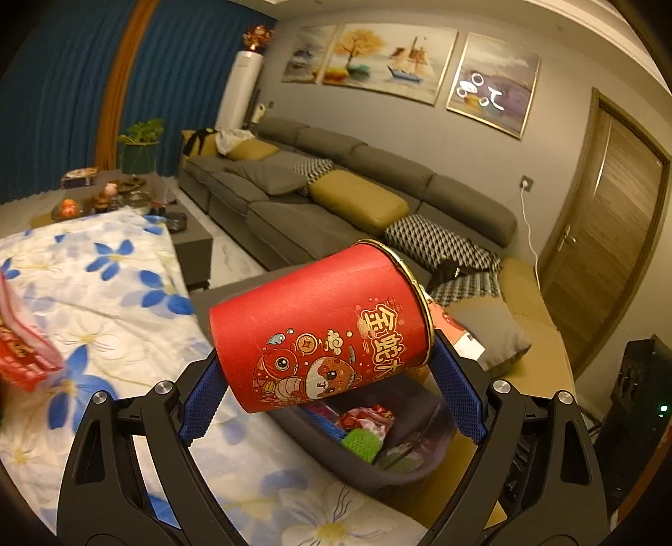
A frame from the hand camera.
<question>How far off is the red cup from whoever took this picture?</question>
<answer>94 mm</answer>
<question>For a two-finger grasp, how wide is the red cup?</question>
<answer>56 mm</answer>
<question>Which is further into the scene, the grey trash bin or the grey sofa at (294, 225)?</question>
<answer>The grey sofa</answer>
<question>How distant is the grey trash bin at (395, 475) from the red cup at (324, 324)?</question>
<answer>109 mm</answer>
